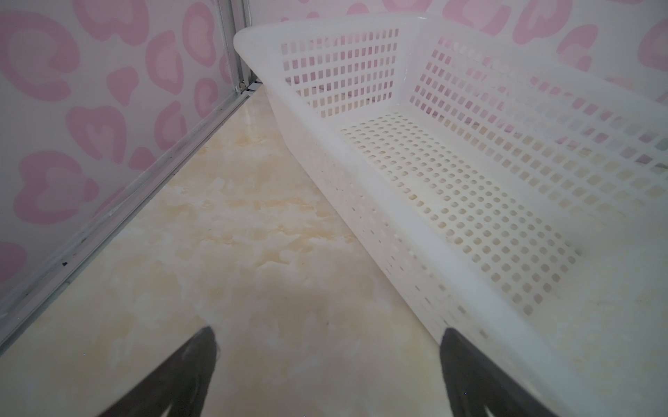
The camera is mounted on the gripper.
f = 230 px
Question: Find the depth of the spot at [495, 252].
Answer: 213 mm

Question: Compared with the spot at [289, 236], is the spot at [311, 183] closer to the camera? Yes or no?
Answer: No

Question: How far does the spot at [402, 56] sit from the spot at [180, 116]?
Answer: 315 mm

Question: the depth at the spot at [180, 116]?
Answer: 329 mm

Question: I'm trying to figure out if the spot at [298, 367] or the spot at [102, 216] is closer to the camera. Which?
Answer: The spot at [298, 367]

